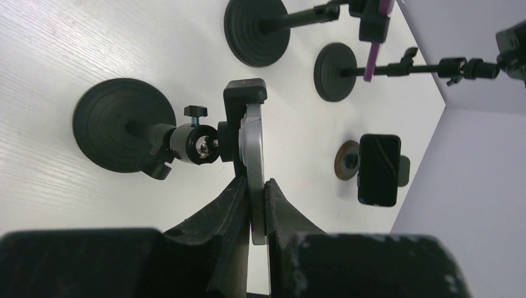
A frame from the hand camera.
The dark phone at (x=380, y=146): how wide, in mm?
73
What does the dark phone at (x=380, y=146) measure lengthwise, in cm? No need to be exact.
15
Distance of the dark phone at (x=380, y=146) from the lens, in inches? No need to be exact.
20
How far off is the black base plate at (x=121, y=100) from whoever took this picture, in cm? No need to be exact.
31
